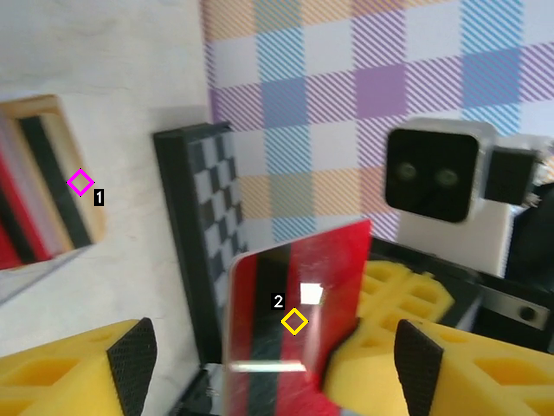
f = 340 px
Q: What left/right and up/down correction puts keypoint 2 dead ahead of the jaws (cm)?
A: Right by 0.5 cm / up by 0.4 cm.
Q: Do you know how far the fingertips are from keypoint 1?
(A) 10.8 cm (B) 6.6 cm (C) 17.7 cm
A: C
